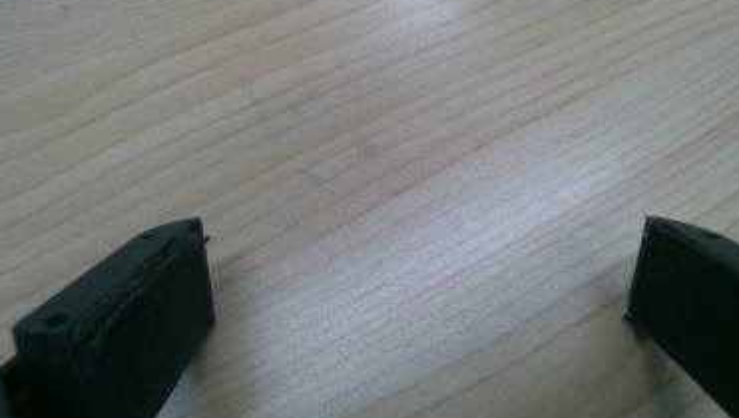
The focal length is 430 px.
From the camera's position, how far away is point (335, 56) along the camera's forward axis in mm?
131

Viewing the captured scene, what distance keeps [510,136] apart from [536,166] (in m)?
0.01

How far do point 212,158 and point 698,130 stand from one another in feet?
0.44

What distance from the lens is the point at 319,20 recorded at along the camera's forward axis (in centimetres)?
13.8

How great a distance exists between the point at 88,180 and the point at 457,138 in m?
0.10

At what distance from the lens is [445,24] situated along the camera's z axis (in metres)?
0.14

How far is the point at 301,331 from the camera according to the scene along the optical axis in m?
0.10

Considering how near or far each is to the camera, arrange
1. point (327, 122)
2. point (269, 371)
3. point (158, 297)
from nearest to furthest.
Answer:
point (158, 297) < point (269, 371) < point (327, 122)

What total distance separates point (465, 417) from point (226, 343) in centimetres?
5.3

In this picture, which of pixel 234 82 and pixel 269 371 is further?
pixel 234 82

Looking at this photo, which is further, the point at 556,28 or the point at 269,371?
the point at 556,28

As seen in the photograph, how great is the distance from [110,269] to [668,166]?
12.8 centimetres

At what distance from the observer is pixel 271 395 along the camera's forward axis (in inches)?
3.55

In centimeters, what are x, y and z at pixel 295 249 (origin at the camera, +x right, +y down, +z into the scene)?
(-1.8, 1.0, 10.4)

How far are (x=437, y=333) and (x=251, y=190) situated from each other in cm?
5.8

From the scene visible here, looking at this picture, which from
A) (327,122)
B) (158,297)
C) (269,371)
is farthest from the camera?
(327,122)

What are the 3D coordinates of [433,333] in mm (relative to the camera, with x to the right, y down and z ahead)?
(14, 27, 95)

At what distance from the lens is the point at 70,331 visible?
0.05 meters

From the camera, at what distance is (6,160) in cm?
11.7

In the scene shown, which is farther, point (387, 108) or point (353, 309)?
point (387, 108)

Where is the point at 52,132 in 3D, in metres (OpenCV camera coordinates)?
(-0.089, -0.021, 0.121)

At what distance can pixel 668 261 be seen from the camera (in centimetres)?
7.6

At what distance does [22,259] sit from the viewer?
0.10m
